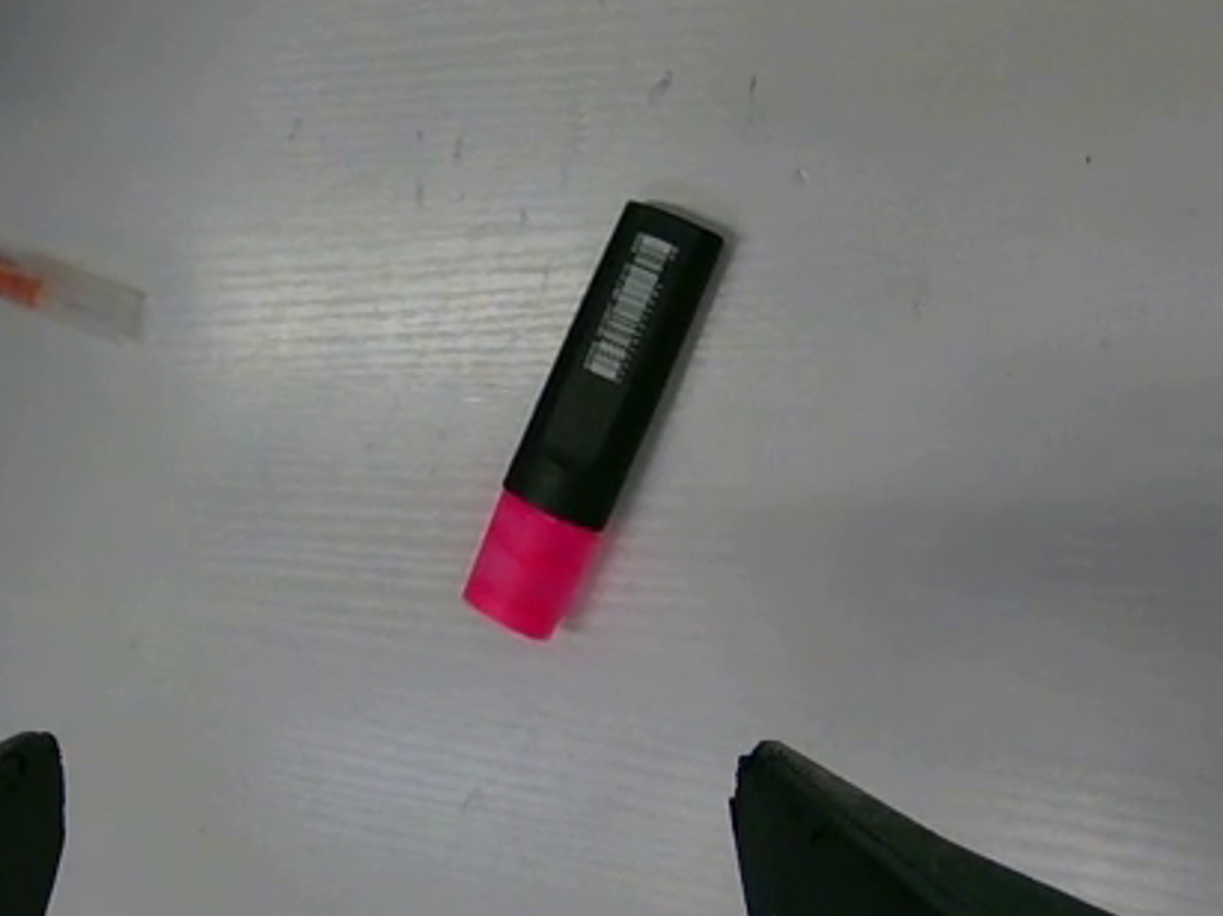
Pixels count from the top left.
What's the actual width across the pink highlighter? about 25 millimetres
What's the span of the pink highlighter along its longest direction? about 105 millimetres
